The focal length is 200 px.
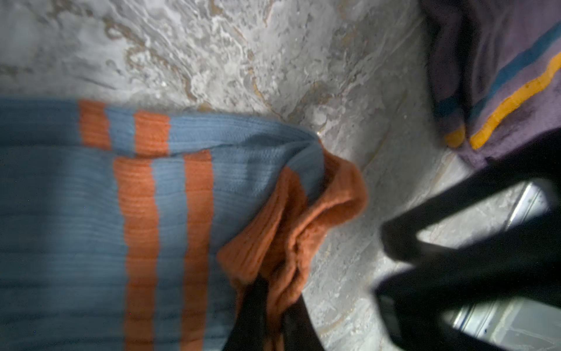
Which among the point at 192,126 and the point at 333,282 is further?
the point at 333,282

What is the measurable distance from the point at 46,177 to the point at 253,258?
0.070 m

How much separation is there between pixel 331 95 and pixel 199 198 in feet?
0.222

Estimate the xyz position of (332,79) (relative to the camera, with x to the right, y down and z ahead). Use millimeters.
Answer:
(25, -35, 85)

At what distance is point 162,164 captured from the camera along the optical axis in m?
0.066

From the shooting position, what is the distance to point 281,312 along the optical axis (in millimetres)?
71

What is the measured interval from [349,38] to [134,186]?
0.322 ft

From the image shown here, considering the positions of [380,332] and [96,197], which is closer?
[96,197]

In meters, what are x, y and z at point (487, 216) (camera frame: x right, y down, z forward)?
(0.161, 0.036, 0.149)

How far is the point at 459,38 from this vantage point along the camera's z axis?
0.301ft

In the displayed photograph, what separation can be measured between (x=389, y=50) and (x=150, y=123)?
0.337 feet

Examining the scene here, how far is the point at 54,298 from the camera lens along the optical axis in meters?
0.068

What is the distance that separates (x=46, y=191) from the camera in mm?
61

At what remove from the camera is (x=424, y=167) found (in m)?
0.115

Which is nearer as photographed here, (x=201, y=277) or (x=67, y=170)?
(x=67, y=170)

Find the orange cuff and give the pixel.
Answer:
[303,218]

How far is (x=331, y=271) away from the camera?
0.370 feet

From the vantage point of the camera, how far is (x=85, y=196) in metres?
0.063
